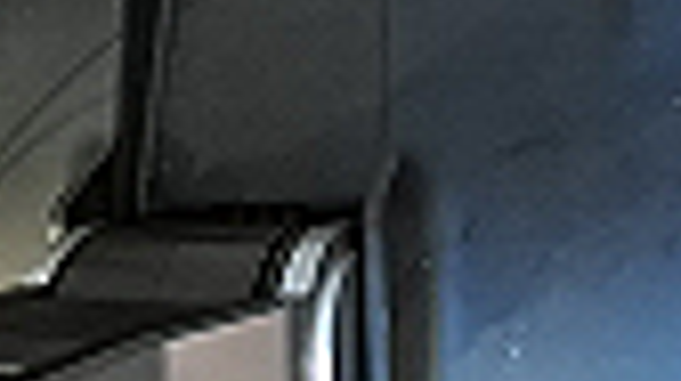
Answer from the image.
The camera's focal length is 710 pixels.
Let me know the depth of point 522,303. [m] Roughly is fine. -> 0.39 m
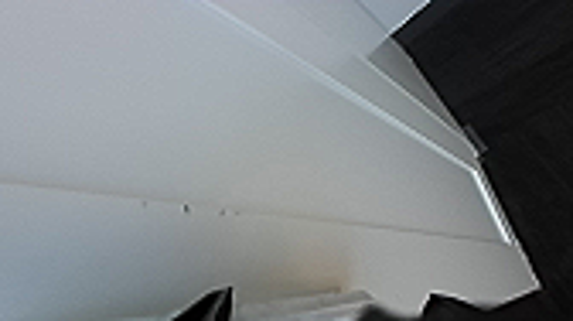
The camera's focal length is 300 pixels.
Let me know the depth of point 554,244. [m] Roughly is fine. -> 0.74 m
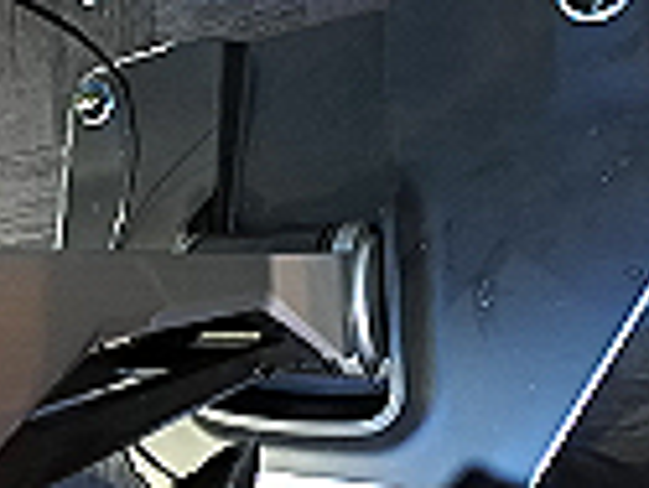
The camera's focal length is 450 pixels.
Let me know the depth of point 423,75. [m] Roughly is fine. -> 0.42 m
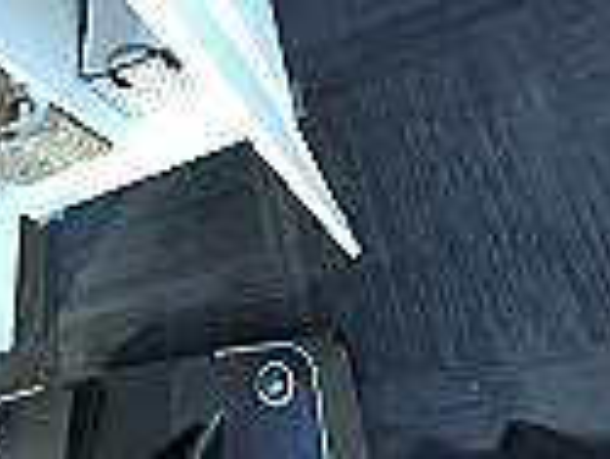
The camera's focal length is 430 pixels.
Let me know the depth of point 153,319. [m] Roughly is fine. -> 0.99 m
